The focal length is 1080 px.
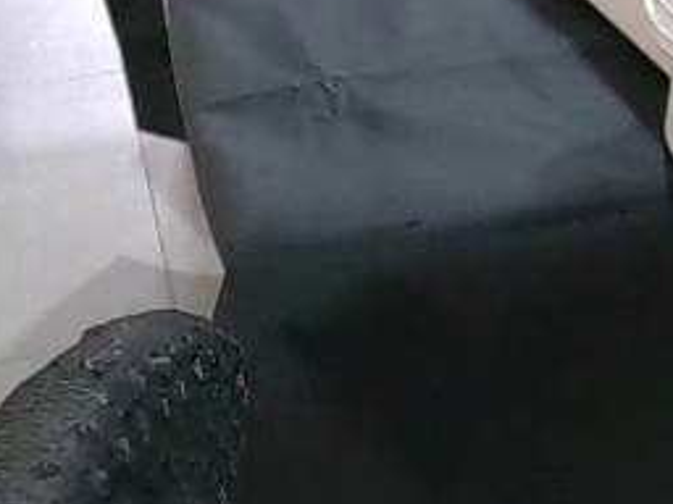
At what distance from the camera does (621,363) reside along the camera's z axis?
0.235 metres

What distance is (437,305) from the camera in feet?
0.721

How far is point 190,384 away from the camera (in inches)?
3.59

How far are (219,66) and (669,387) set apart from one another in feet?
0.468

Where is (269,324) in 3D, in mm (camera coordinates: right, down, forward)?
(-13, 15, 223)

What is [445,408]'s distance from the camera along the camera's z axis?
0.229 metres

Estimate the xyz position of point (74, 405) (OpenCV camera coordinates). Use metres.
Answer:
(-0.019, 0.011, 0.081)

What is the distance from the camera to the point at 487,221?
0.763 ft

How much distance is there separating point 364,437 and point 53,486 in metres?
0.158

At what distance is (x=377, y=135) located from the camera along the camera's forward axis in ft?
0.853

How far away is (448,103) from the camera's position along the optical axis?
268mm

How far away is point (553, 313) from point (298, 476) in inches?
2.51

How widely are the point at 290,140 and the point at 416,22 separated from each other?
0.063 m

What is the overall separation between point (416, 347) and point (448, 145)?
0.057 meters

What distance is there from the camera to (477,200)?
0.238 m

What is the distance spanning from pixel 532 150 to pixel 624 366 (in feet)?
0.182

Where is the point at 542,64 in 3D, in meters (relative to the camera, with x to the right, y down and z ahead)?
(0.055, -0.050, 0.279)

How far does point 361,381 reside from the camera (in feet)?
0.729
